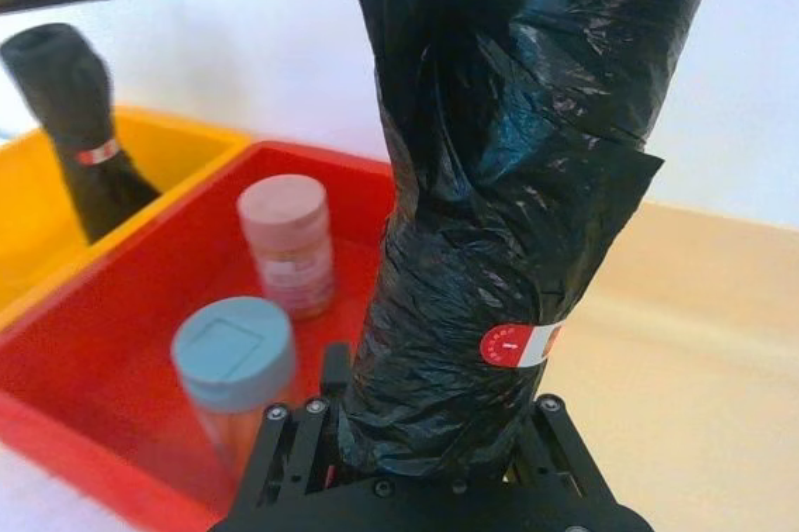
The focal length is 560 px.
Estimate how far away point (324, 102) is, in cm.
38.0
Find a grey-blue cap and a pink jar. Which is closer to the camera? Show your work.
Grey-blue cap: pixel (234, 346), depth ≈ 23.1 cm
Pink jar: pixel (283, 211), depth ≈ 30.9 cm
Compare the depths: 23.1 < 30.9
Closer: grey-blue cap
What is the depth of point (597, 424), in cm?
29.1
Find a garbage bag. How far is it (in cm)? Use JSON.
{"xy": [528, 23], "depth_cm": 7.6}
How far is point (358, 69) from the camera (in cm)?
35.5
